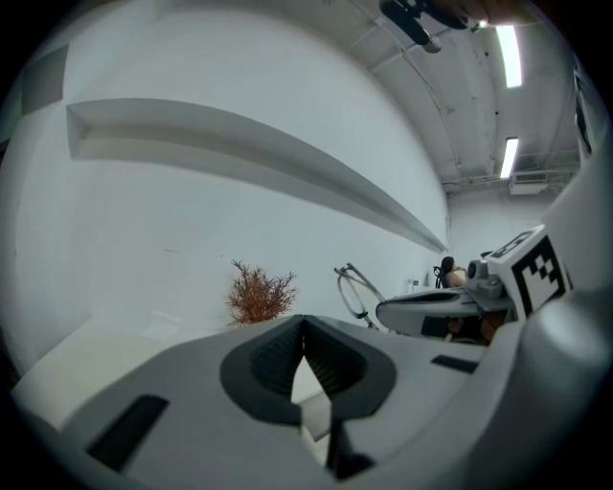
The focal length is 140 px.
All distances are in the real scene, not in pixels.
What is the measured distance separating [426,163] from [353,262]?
82.57 inches

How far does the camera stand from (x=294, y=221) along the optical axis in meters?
0.607

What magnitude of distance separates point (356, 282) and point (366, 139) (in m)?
0.844

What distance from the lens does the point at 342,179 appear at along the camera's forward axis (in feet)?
2.264

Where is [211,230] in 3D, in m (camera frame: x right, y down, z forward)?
(-0.319, -0.052, 0.437)

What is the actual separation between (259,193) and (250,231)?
0.149 meters

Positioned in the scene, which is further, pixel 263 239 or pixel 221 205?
pixel 263 239

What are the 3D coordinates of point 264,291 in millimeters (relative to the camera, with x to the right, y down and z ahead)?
(-129, 146, 436)

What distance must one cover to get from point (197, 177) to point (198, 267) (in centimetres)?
30.8

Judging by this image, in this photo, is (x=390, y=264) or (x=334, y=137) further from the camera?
(x=390, y=264)

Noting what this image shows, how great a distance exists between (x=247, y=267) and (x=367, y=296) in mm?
796

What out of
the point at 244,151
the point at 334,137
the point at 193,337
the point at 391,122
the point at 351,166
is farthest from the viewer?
the point at 391,122

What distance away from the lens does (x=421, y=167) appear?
1.346 metres

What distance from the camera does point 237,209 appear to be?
48.1 centimetres

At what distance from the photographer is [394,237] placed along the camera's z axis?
1122 mm

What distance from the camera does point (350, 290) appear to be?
808mm

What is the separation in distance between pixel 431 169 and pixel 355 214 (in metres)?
2.232

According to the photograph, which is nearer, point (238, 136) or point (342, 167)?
point (238, 136)

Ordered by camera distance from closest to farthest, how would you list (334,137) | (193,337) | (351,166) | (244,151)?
(193,337) < (244,151) < (334,137) < (351,166)

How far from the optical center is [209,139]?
404mm

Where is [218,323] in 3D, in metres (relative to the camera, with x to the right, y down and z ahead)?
(-0.317, 0.287, 0.443)

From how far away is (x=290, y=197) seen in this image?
0.596 m

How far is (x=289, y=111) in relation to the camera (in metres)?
0.412
